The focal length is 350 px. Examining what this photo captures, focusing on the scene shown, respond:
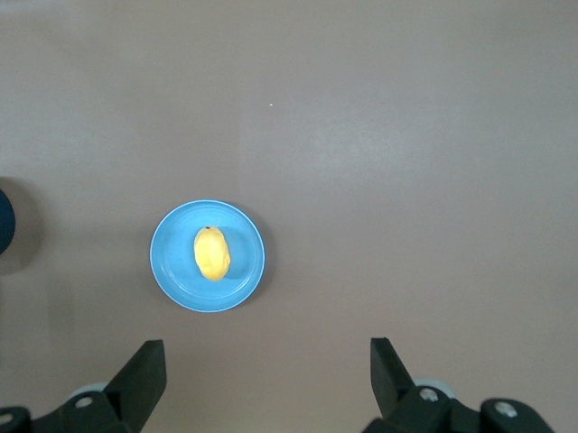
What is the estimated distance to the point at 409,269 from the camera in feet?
2.05

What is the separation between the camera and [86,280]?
62.8 cm

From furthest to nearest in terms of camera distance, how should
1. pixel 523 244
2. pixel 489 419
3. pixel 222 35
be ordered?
pixel 523 244, pixel 222 35, pixel 489 419

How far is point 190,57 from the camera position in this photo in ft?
1.93

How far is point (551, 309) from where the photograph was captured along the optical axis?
2.077 ft

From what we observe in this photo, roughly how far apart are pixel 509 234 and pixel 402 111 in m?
0.29

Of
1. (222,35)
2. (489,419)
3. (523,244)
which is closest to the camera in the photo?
(489,419)

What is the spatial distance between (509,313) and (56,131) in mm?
871

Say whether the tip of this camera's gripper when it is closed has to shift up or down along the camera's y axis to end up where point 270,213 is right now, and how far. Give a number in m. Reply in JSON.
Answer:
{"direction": "up", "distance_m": 0.068}

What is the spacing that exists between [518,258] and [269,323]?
46.5 cm

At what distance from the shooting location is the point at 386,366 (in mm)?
122

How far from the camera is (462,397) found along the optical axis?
0.65 metres

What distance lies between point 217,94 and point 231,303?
36.2cm

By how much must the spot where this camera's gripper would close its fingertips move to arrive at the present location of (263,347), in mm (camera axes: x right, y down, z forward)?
(-40, 179, 477)

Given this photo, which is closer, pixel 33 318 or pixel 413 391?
pixel 413 391

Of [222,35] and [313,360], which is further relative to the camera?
[313,360]

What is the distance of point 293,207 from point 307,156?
0.09 m

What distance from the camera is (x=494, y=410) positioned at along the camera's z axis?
9.4cm

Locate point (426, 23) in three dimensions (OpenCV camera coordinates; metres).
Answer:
(0.228, -0.328, 0.581)

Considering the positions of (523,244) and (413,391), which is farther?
(523,244)

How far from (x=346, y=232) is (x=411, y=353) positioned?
10.15 inches

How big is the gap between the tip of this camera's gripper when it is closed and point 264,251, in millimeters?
436

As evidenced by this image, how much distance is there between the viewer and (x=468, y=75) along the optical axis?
1.935ft

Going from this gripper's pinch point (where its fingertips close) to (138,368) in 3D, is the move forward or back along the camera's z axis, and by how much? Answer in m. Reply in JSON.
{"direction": "back", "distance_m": 0.039}

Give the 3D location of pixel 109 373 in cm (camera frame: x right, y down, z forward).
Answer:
(-33.8, 29.1, 64.6)

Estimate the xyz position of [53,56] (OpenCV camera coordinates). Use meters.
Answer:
(-0.402, -0.274, 0.587)

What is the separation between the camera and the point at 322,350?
0.64 metres
